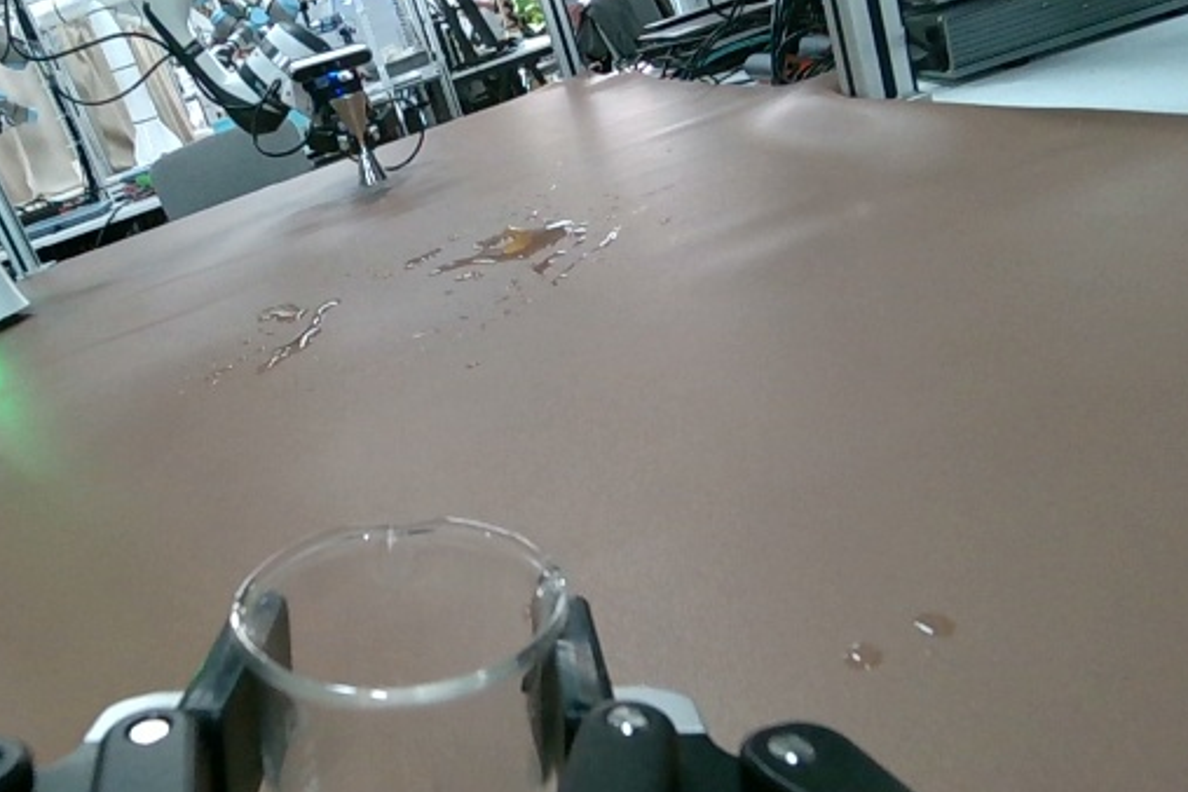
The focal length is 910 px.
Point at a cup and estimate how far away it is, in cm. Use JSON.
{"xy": [408, 715], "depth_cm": 12.1}
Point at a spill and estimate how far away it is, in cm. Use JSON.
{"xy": [861, 657], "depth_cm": 20.9}
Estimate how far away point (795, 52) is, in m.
1.038
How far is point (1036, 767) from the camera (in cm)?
17.0
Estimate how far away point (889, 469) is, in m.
0.273
